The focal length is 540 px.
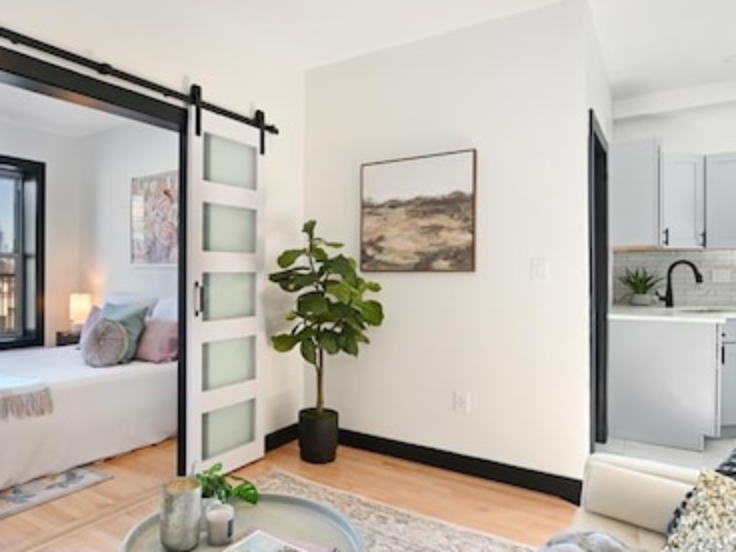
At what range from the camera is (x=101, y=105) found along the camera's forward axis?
96.1 inches

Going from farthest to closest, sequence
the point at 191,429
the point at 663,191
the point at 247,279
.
the point at 663,191
the point at 247,279
the point at 191,429

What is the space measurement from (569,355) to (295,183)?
2070 mm

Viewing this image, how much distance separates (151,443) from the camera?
354 cm

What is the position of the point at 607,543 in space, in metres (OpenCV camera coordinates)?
(0.62, 0.72, 1.63)

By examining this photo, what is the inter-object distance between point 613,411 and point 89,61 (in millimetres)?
4186

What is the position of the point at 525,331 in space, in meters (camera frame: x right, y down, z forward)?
(0.84, 0.31, 3.33)

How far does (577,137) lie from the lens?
3.20 m

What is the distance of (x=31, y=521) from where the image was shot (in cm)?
238

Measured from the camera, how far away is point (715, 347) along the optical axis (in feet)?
13.6

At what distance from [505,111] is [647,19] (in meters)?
1.00

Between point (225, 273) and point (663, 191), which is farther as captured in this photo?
point (663, 191)

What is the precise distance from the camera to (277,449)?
12.2 ft

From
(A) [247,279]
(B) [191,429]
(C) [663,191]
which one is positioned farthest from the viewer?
(C) [663,191]

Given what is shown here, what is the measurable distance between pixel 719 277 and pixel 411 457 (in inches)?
127

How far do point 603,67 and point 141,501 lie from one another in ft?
13.5

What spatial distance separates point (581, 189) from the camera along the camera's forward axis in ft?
10.4

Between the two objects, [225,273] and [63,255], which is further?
[63,255]

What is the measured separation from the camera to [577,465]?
3196mm

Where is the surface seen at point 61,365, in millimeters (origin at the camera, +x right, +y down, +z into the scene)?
(-2193, 640, 3534)

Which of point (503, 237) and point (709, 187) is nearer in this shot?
point (503, 237)

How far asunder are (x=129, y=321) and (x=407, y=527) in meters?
2.44

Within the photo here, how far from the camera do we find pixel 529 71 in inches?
130
